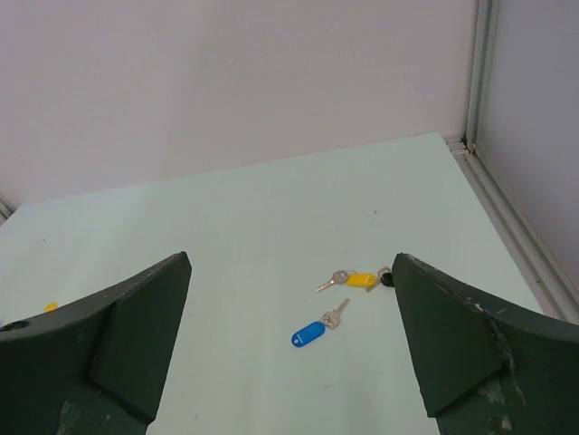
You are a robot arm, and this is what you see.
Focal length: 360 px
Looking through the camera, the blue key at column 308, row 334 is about 18.5 inches away.
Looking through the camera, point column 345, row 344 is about 17.8 inches away.
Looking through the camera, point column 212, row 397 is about 17.3 inches away.
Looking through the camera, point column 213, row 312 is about 21.1 inches away.
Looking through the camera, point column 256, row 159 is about 32.4 inches away.
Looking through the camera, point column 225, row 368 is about 18.3 inches away.
